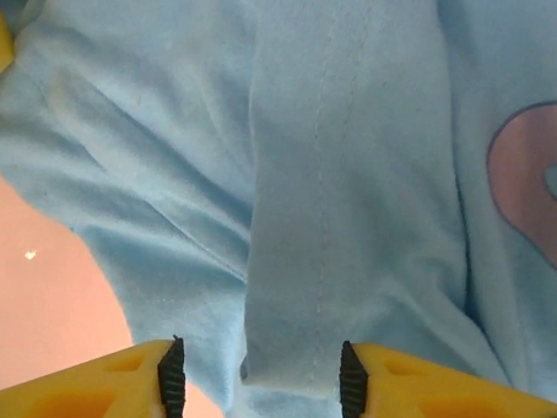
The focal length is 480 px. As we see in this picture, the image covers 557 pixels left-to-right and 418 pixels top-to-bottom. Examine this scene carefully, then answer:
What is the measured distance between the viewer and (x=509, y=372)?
0.110 meters

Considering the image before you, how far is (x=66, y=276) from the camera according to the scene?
6.26 inches

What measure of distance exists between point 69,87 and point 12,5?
0.110 ft

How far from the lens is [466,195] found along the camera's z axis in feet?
0.351

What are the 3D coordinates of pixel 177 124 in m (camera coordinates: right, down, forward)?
(-0.026, -0.022, 0.123)

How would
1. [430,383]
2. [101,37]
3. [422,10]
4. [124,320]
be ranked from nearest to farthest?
[430,383] → [422,10] → [101,37] → [124,320]

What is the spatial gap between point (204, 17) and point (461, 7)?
0.060 metres

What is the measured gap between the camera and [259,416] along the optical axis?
127 millimetres

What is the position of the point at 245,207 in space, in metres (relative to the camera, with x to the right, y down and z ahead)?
(-0.008, 0.000, 0.121)

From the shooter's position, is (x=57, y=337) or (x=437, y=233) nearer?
(x=437, y=233)

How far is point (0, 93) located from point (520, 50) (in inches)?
5.51

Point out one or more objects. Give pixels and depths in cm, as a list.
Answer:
- shirt (357, 81): 10.2 cm

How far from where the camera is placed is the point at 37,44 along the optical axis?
0.440 feet

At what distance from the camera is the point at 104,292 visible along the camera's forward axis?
15.4 cm

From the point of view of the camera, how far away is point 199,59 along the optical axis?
0.117 meters

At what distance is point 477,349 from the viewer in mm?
109

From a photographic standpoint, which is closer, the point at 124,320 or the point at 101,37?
the point at 101,37

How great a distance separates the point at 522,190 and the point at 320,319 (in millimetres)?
52
